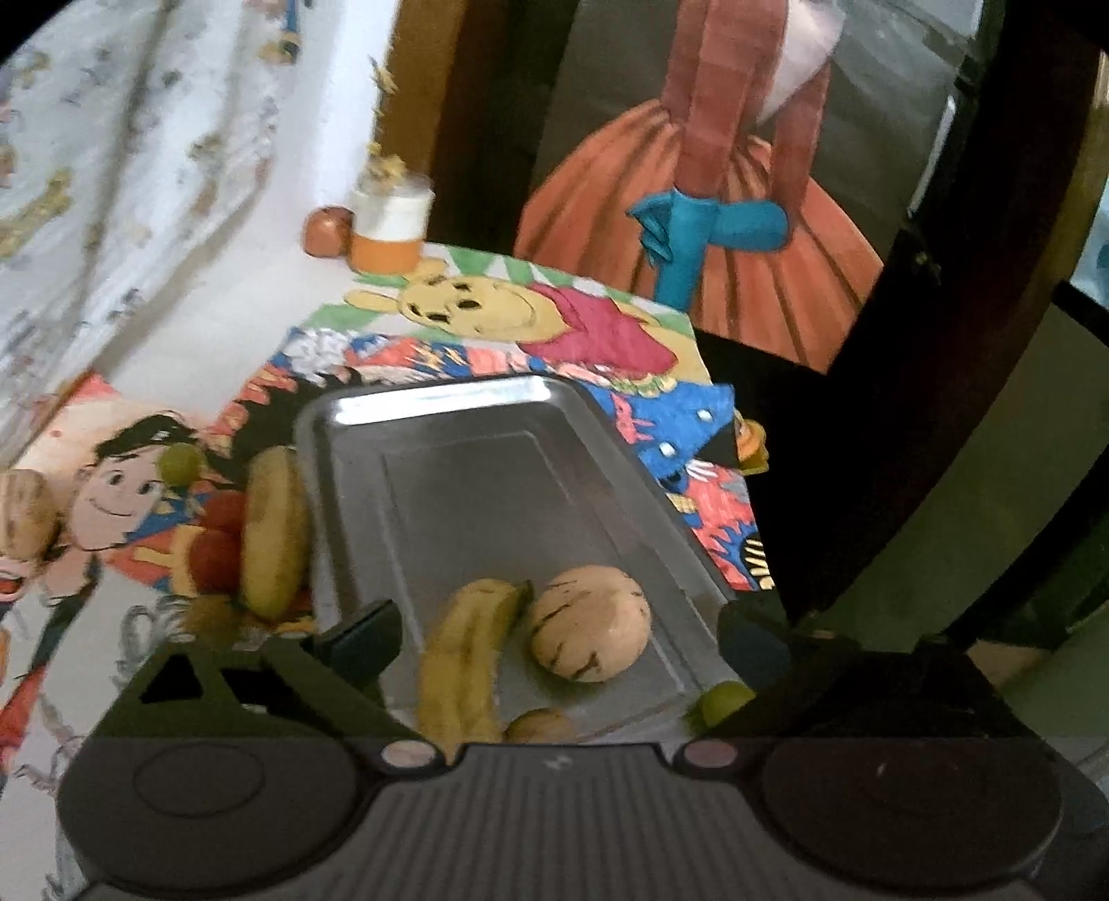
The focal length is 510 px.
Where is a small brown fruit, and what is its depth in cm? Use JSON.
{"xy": [541, 726], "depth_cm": 18.3}
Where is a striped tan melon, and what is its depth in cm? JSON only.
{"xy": [590, 624], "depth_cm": 20.3}
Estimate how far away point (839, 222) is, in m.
0.665
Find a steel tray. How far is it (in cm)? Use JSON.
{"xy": [486, 472], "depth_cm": 31.4}
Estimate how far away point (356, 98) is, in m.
0.445
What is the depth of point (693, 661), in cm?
24.4
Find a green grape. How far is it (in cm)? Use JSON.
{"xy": [721, 702], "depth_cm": 21.0}
